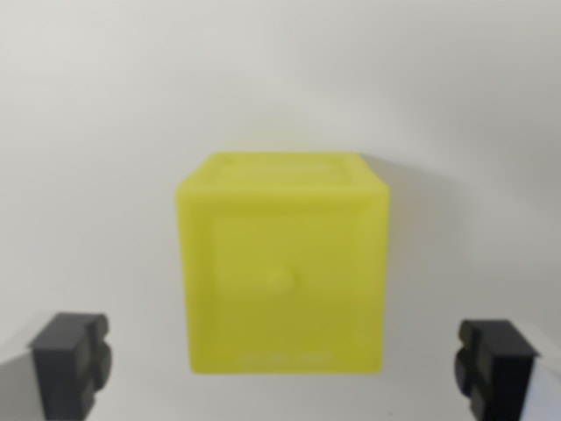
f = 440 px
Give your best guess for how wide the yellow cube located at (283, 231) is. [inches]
2.2 in

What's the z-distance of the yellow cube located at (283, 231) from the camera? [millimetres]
118 mm

